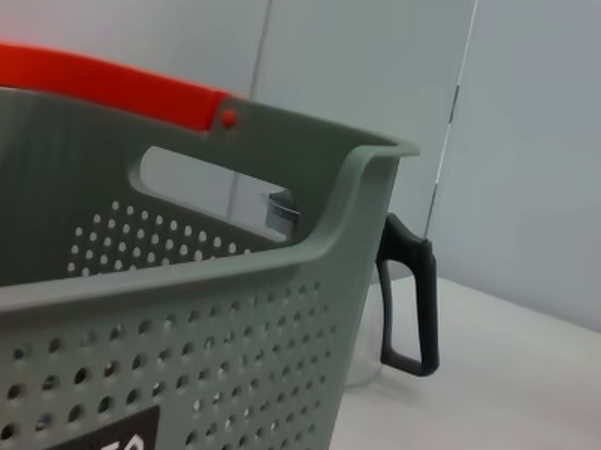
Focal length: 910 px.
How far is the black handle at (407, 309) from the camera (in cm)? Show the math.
True size ~ 10.0 cm
Opposite edges: (405, 227), (410, 372)
Size in pixels = sqrt((410 - 405)**2 + (372 - 227)**2) = 145 px
Distance from the camera = focal length * true size / size in pixels = 910 * 10.0 / 145 = 62.8 cm
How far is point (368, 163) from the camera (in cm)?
33.5
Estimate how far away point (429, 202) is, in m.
1.01
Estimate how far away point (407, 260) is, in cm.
61.2
